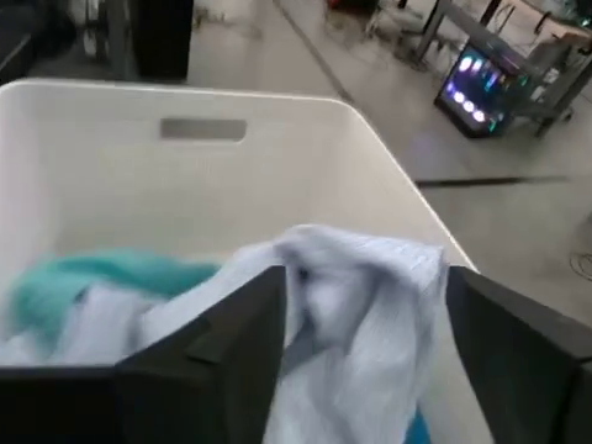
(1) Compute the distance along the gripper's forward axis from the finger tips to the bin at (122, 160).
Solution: Moving straight along its axis, the tool tip reaches the level of the bin at (122, 160) after 0.237 m.
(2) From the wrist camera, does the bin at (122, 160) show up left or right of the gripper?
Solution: Relative to the end effector, the bin at (122, 160) falls on the left.
